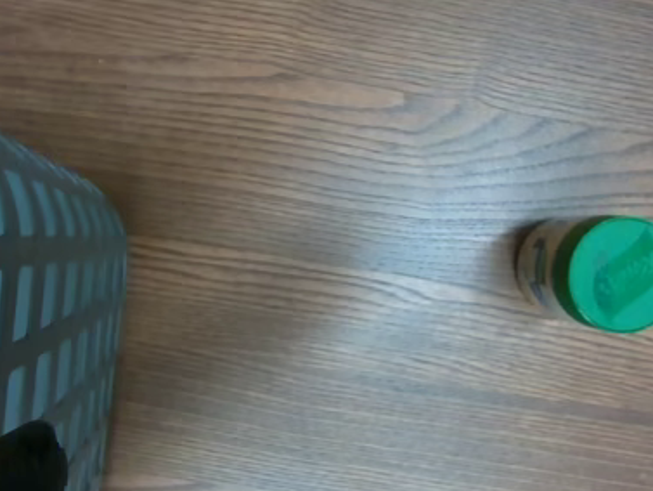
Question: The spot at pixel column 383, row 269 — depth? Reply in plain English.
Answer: In this image, the depth of the spot at pixel column 383, row 269 is roughly 0.385 m.

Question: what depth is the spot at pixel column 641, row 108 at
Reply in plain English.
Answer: The spot at pixel column 641, row 108 appears at a camera distance of 0.383 m.

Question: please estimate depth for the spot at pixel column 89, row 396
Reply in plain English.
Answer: The distance between the lens and the spot at pixel column 89, row 396 is 0.299 m.

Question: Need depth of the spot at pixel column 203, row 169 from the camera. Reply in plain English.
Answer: The camera is separated from the spot at pixel column 203, row 169 by 0.381 m.

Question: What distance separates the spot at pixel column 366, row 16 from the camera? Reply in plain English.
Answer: From the lens, the spot at pixel column 366, row 16 is about 0.380 m away.

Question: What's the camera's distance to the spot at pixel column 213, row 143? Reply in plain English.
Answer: From where the picture was taken, the spot at pixel column 213, row 143 is about 0.381 m away.

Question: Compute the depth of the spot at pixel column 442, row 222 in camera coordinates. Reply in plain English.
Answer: The distance between the lens and the spot at pixel column 442, row 222 is 0.384 m.

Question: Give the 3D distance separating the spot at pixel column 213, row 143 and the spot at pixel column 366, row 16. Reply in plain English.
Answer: In the real scene, the spot at pixel column 213, row 143 and the spot at pixel column 366, row 16 are separated by 0.133 m, point to point.

